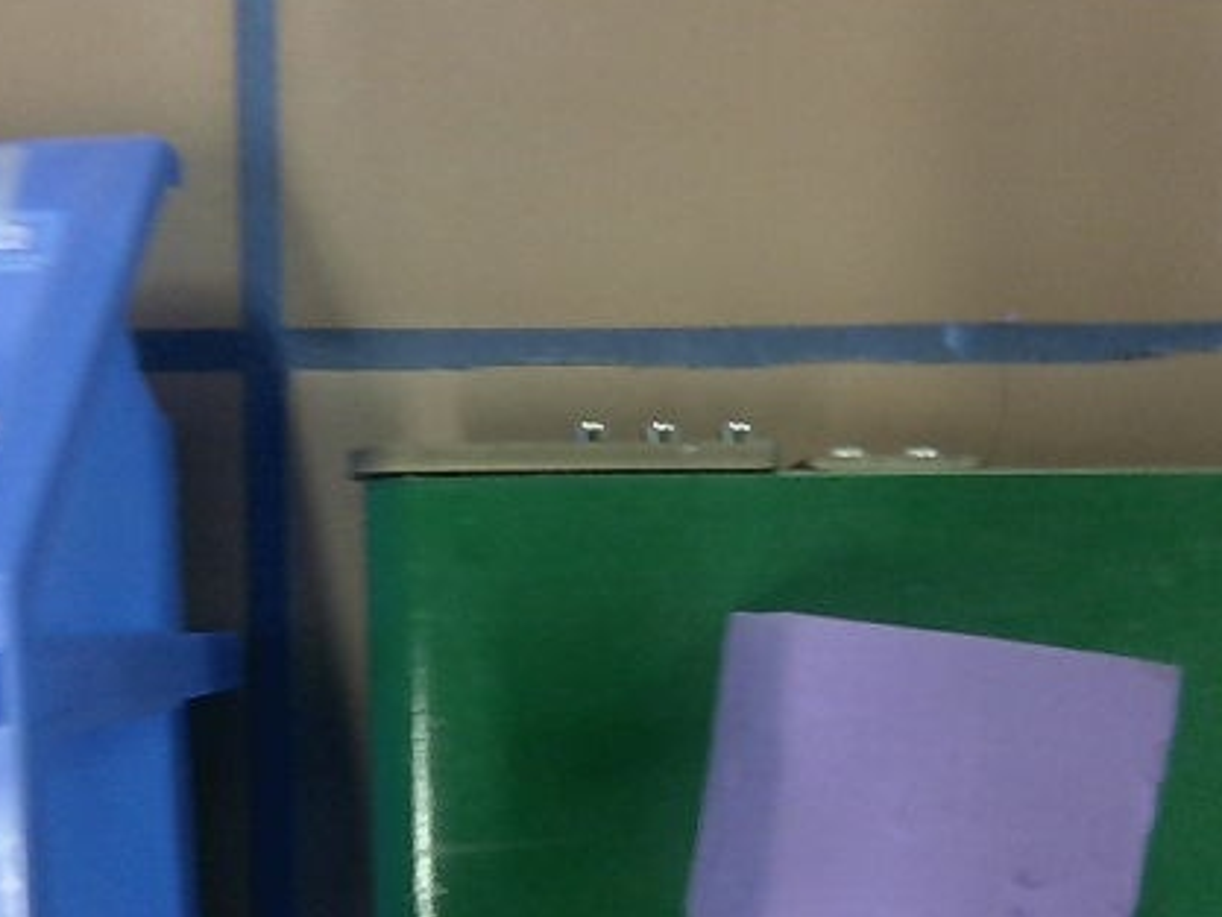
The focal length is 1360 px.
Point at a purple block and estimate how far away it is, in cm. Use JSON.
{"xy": [933, 836], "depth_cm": 25.0}
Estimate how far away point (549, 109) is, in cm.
32.3
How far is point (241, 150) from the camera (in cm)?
32.2
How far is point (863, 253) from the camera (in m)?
0.324
